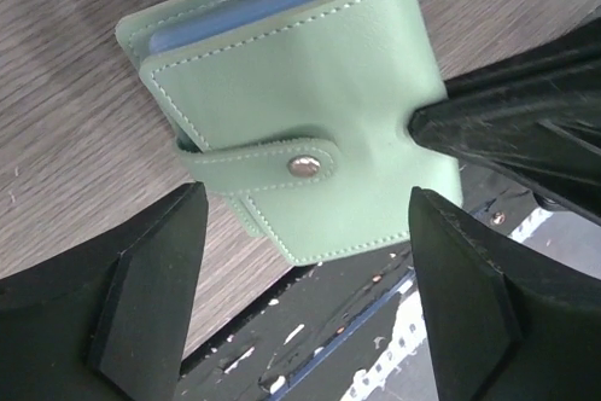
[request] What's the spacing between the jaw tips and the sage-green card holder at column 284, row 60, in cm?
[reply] ~4.0 centimetres
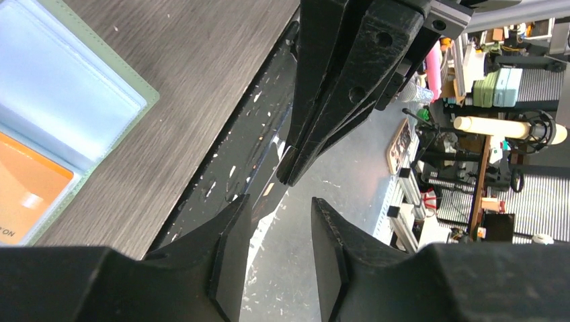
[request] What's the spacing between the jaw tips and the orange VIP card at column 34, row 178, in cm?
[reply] ~16.2 centimetres
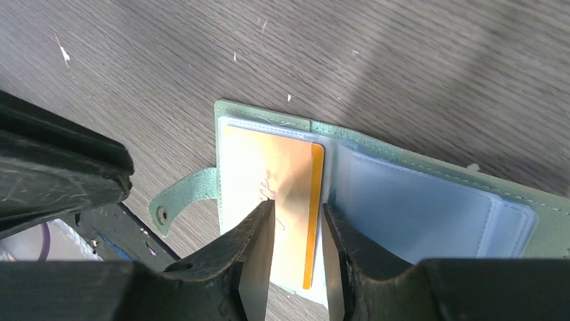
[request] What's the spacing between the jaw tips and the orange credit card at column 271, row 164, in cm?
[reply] ~2.5 centimetres
